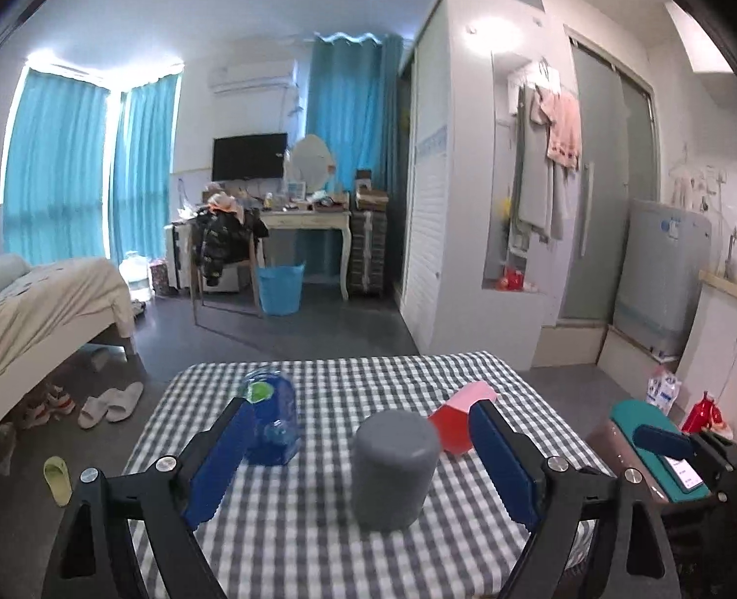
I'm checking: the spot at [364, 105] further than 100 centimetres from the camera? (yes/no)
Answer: Yes
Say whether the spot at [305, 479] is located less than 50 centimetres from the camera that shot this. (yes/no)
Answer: Yes
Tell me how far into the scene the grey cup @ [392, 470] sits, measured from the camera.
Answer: From the lens, the grey cup @ [392, 470] is about 18.8 centimetres away.
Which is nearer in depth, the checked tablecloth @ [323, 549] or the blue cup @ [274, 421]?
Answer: Looking at the checked tablecloth @ [323, 549] and the blue cup @ [274, 421], the camera sits closer to the checked tablecloth.
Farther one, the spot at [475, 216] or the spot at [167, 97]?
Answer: Looking at the spot at [475, 216] and the spot at [167, 97], the one further back is the spot at [167, 97].
